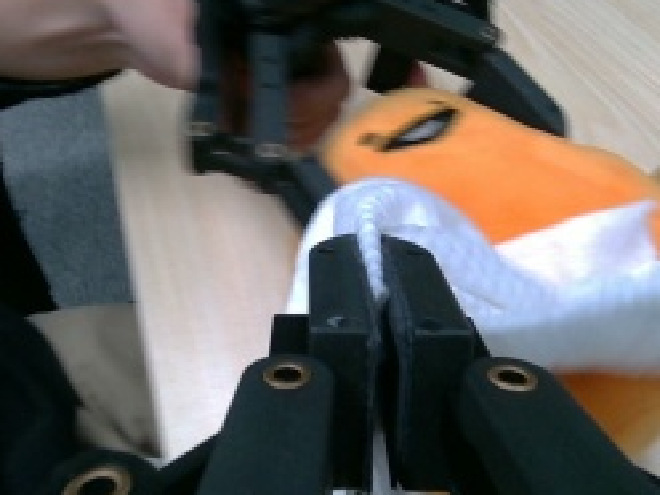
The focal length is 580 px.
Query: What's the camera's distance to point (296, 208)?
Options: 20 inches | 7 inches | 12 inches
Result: 7 inches
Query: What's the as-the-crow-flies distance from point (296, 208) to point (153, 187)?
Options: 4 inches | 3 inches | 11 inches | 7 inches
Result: 7 inches
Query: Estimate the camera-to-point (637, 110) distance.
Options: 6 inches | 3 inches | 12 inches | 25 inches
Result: 12 inches
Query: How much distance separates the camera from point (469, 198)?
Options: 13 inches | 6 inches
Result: 6 inches
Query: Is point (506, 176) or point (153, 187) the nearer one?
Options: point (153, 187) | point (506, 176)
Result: point (506, 176)
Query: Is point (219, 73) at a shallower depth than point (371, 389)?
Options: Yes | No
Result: No
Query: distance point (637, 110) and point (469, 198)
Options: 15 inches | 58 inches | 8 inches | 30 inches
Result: 8 inches
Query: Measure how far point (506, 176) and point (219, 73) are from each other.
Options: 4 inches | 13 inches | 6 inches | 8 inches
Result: 4 inches
